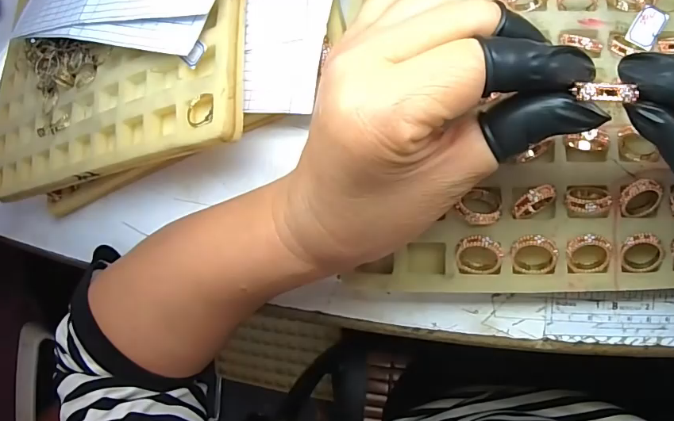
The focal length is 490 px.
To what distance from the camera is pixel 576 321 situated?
0.686ft

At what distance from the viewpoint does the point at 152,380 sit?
25.6cm

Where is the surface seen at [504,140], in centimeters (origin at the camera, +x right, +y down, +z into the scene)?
(5.4, -2.3, 15.0)

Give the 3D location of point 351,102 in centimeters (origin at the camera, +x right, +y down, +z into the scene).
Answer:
(0.4, -3.1, 13.8)

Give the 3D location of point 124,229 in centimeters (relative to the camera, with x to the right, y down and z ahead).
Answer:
(-15.0, 1.4, 31.7)

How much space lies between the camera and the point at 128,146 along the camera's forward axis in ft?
0.846

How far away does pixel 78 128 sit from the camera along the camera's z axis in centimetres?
27.7

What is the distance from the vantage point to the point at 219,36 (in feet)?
0.769

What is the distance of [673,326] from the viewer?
190 millimetres

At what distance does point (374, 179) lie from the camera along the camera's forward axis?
148mm

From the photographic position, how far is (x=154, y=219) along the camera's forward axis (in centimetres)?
30.7

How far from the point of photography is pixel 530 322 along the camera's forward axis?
0.713 feet
